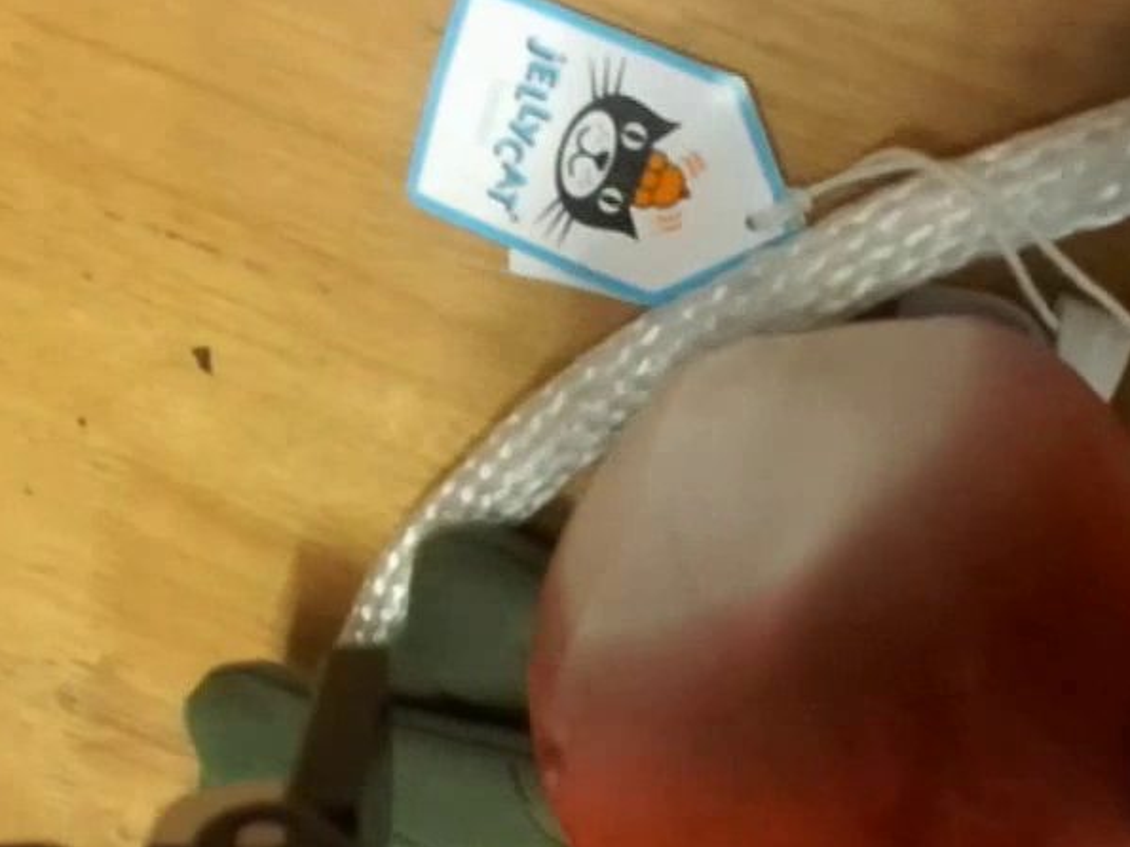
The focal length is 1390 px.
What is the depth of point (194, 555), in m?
0.243
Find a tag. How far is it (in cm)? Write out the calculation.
Location: (597, 158)
Edge pixels: (430, 94), (782, 233)
Size in the image = √((782 - 430)² + (233 - 94)²) = 378 px
Physical size ≈ 5.1 cm
Depth = focal length × physical size / size in the image = 1390 × 5.1 / 378 = 18.8 cm
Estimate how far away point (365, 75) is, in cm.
19.2
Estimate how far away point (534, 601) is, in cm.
20.4
